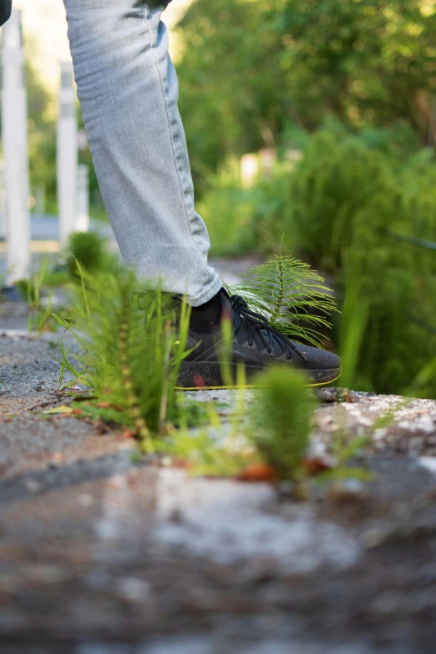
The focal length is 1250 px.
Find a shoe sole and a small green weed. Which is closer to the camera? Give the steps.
Shoe sole: pixel (214, 374), depth ≈ 220.5 cm
Small green weed: pixel (283, 424), depth ≈ 165.5 cm
Depths: 165.5 < 220.5
Closer: small green weed
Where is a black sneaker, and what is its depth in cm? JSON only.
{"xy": [246, 348], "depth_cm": 222.2}
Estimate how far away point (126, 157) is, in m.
2.148
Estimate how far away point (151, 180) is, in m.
2.161
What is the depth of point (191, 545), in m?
1.552
